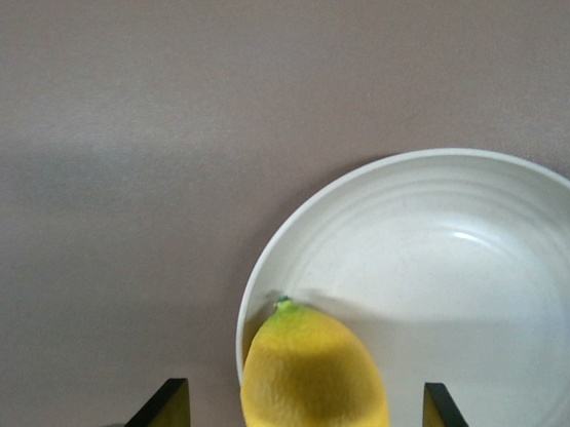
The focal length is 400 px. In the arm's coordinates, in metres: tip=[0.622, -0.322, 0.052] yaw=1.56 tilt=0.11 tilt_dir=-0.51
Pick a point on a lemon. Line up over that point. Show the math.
Lemon: pixel (311, 394)
Going straight down, the gripper lands at: (306, 401)
Error right in the picture: about 0.002 m
Error up in the picture: about 0.005 m
Picture right, in the arm's axes = (cos(yaw), sin(yaw)) = (cos(1.56), sin(1.56)) = (0.011, 1.000)
Picture up, in the arm's axes = (-sin(yaw), cos(yaw)) = (-1.000, 0.011)
Move = error right * picture right + error up * picture up = 0.002 * (0.011, 1.000) + 0.005 * (-1.000, 0.011) = (-0.005, 0.002) m
Target = tip + move = (0.622, -0.322) + (-0.005, 0.002) = (0.617, -0.320) m
Distance to move = sqrt((-0.005)^2 + 0.002^2) = 0.005 m
Lined up before the move (within 0.02 m)? 0.005 < 0.02, so yes
